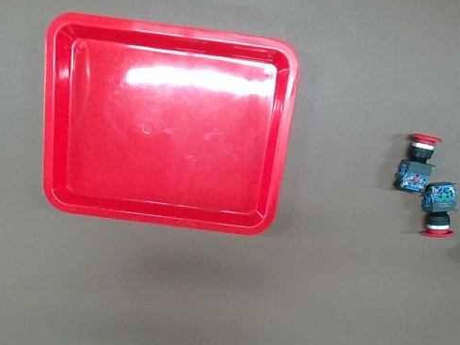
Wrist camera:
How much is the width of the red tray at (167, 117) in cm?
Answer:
32.9cm
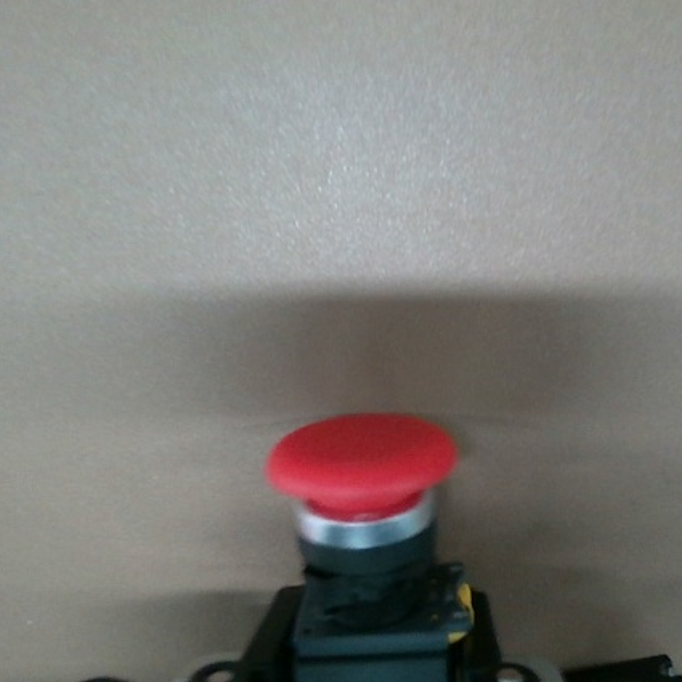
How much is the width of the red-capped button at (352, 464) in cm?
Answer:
3.8cm
